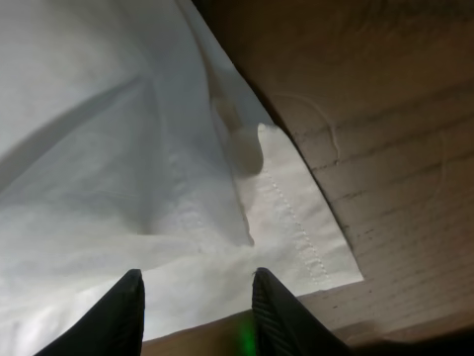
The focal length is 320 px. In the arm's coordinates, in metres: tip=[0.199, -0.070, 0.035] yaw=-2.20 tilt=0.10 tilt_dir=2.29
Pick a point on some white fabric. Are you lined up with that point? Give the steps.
White fabric: pixel (74, 112)
Spot straight below the gripper: (200, 202)
Error right in the image ≈ -0.048 m
Error up in the image ≈ 0.038 m
Image right, in the arm's axes = (cos(yaw), sin(yaw)) = (cos(-2.20), sin(-2.20)) = (-0.589, -0.808)
Image up, in the arm's axes = (-sin(yaw), cos(yaw)) = (0.808, -0.589)
Move = error right · image right + error up · image up = -0.048 · (-0.589, -0.808) + 0.038 · (0.808, -0.589) = (0.059, 0.016) m
Goal = tip + move = (0.199, -0.070) + (0.059, 0.016) = (0.258, -0.054) m
Distance to move = √(0.059² + 0.016²) = 0.061 m
Lined up (within 0.02 m)? 0.061 ≥ 0.02, so no
